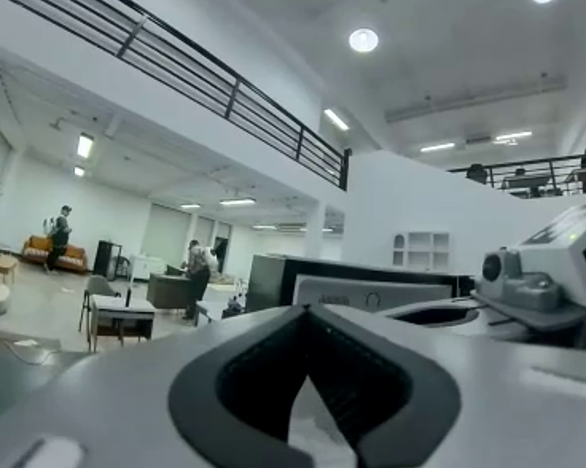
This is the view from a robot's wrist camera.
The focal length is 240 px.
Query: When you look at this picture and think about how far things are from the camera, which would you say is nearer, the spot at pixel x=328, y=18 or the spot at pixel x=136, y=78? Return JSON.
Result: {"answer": "spot at pixel x=136, y=78"}
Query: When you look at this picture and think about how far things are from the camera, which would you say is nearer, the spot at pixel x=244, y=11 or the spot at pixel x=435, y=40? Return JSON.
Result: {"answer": "spot at pixel x=244, y=11"}
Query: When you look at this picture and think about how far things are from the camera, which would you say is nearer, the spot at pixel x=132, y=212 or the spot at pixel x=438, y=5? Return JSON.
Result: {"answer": "spot at pixel x=438, y=5"}
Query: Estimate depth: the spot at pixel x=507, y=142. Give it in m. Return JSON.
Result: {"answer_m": 5.71}
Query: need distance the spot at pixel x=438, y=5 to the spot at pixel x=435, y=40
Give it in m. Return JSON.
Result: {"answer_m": 0.84}
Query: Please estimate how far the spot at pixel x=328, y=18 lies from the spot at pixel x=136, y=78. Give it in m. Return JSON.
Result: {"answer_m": 3.92}
